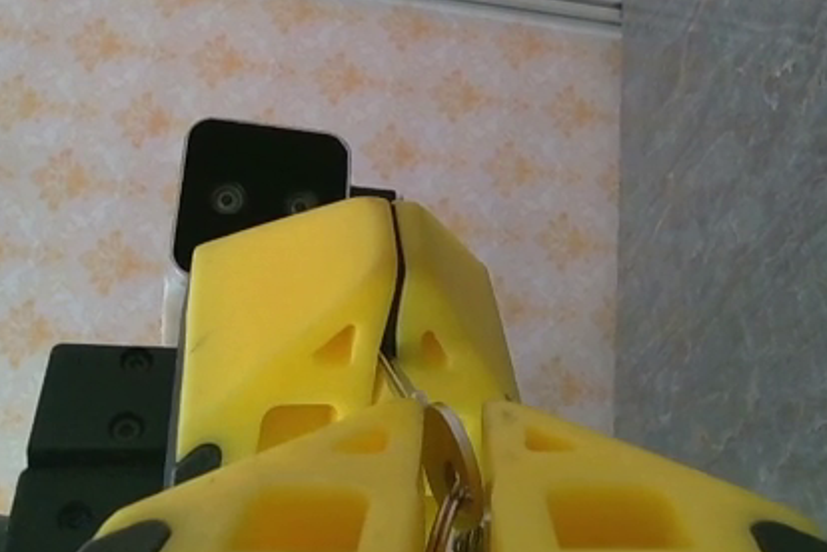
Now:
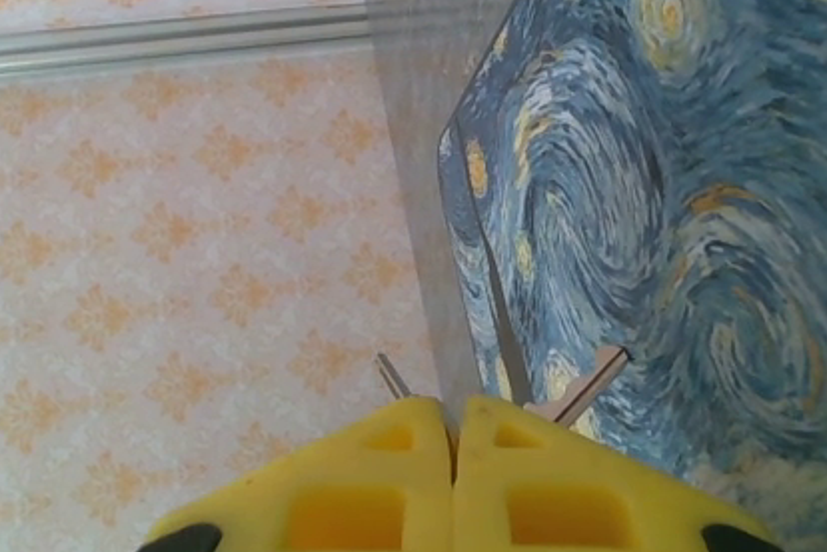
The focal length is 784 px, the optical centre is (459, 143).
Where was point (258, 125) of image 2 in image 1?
[492, 79]
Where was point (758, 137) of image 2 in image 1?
out of view
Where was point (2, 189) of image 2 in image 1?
[263, 76]
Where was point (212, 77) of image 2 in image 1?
[461, 25]
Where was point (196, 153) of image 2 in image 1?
[432, 89]
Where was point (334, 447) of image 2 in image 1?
on the gripper
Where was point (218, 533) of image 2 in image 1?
on the gripper
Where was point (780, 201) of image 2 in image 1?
out of view
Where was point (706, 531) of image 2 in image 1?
on the gripper
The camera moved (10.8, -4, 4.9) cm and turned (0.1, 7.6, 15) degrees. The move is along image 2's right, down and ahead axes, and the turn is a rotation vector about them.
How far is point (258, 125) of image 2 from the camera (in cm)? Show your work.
In image 1: (492, 79)
Lens distortion: small
Without the rotation = (492, 79) rotated by (-0.1, -7.6, -15) degrees = (371, 87)
Disparity in x = 371 − 258 = 113 px
Pixels from centre = 371 − 459 = -88 px
Depth = (focal length × move right − pixels from centre × move ahead) / disparity = (784 × 10.8 − (-88) × 4.9) / 113 = (8467.2 − (-431.2)) / 113 = 8898.4 / 113 = 78.7 cm
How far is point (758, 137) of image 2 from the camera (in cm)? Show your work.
In image 1: out of view, so can't triangulate
Depth ≈ 19.3 cm
